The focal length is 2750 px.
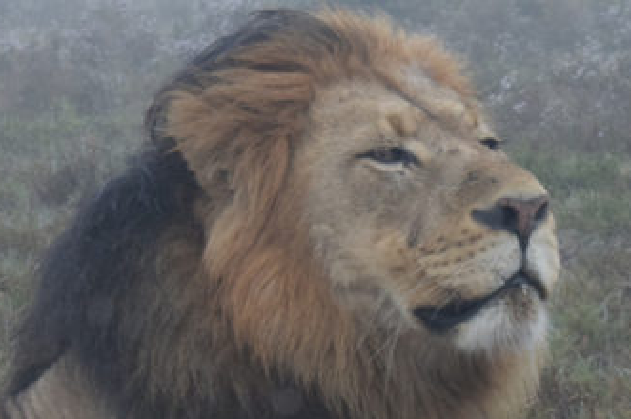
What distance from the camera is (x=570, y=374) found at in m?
10.2

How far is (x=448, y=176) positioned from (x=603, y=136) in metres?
11.7

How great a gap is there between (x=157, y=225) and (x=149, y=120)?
1.75ft

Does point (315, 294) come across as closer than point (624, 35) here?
Yes

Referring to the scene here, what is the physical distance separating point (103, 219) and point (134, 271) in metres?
0.22

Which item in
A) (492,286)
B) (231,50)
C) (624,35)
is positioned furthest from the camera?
(624,35)

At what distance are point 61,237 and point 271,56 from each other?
676 millimetres

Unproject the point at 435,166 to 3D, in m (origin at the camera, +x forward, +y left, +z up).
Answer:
(6.28, -0.27, 0.10)

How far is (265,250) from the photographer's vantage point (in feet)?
20.3

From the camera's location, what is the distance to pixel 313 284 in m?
6.13

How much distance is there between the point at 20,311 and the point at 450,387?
572cm

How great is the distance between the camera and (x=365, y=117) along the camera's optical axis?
21.4 ft

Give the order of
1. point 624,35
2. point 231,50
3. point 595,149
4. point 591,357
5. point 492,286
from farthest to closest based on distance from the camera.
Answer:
point 624,35 → point 595,149 → point 591,357 → point 231,50 → point 492,286

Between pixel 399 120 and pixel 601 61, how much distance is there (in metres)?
15.4

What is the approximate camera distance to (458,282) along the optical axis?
5806 mm

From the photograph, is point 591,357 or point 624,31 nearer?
point 591,357

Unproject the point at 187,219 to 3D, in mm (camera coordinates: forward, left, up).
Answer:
(6455, 299, -25)

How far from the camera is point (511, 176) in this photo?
6002mm

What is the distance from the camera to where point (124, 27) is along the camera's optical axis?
95.4ft

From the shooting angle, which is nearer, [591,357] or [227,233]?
[227,233]

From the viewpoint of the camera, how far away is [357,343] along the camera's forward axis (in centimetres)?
611

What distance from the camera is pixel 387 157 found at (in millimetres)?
6391

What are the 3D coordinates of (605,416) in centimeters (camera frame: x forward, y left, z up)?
(940, -99, -71)
